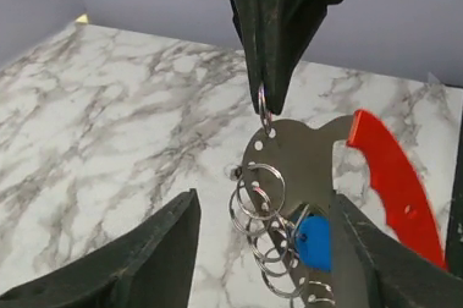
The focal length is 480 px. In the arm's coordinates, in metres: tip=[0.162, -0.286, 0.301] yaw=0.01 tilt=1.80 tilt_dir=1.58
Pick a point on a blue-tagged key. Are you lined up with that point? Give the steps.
Blue-tagged key: at (313, 241)
Going straight down, the gripper lands: below the image
Offset right in the image ~ 0.017 m
Offset up in the image ~ 0.032 m
Image right, in the arm's axes = (cos(yaw), sin(yaw)) = (cos(0.01), sin(0.01)) = (1.000, 0.010)
Image up, in the arm's axes = (-sin(yaw), cos(yaw)) = (-0.010, 1.000)
Move = offset right * image right + offset up * image up = 0.017 * (1.000, 0.010) + 0.032 * (-0.010, 1.000) = (0.017, 0.032) m
Goal = tip + move = (0.162, -0.286) + (0.017, 0.032) = (0.179, -0.254) m
Distance to move = sqrt(0.017**2 + 0.032**2) = 0.036 m
Lined up (within 0.02 m)? 0.036 >= 0.02, so no
